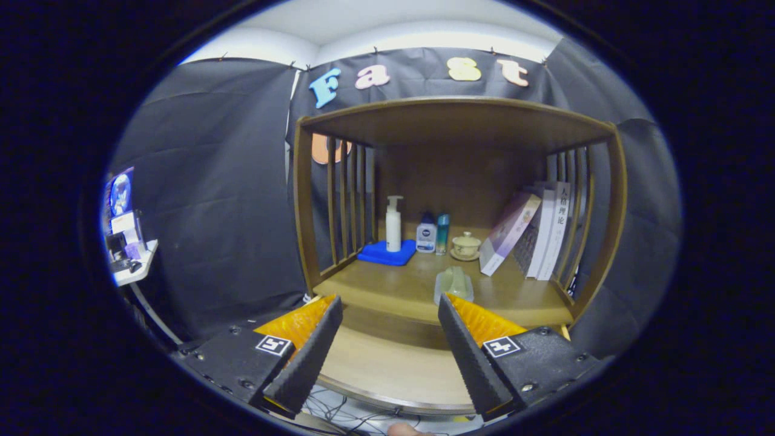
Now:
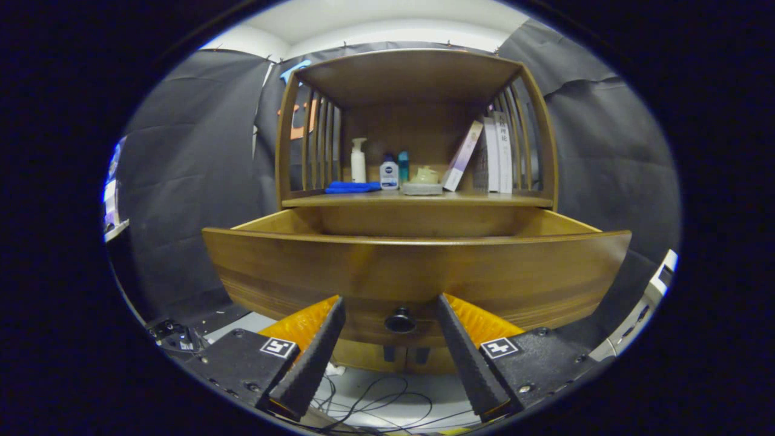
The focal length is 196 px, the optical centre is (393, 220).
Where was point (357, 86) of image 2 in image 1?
[379, 125]
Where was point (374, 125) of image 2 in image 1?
[413, 170]
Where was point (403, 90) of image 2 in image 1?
[448, 128]
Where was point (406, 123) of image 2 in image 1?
[452, 168]
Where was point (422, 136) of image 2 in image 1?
[471, 187]
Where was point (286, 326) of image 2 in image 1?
on the gripper
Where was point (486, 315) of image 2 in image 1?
on the gripper
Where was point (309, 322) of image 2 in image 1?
on the gripper
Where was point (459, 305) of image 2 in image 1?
on the gripper
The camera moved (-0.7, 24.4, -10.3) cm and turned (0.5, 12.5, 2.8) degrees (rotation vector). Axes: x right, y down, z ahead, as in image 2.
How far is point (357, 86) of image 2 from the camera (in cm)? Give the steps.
Match in image 1: (379, 125)
Lens distortion: too large to triangulate
Estimated depth: about 44.0 cm
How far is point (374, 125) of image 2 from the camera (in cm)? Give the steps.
Match in image 1: (413, 170)
Lens distortion: too large to triangulate
Estimated depth: about 65.7 cm
